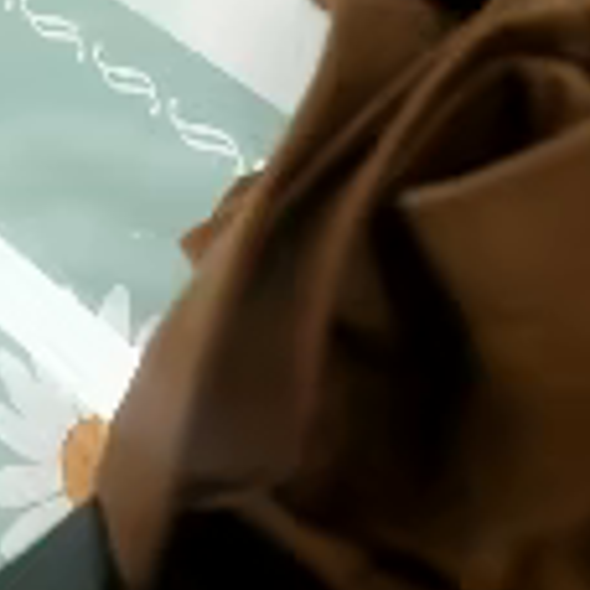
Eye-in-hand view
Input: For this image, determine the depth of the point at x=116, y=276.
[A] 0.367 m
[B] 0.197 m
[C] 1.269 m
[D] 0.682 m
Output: A
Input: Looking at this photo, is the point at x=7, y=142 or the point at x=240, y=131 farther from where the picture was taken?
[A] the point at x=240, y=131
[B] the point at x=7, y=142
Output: B
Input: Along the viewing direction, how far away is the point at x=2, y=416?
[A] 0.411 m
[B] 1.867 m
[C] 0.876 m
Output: A
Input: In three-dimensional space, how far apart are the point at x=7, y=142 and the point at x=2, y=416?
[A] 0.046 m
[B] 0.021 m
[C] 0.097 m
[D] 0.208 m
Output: C
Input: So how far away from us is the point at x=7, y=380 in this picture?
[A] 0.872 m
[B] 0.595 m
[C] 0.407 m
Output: C
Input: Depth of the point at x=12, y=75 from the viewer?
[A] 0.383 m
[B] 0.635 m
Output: A
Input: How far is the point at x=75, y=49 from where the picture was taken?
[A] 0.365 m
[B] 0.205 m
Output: A
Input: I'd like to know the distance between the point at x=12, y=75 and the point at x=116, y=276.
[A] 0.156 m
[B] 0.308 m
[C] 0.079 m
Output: C
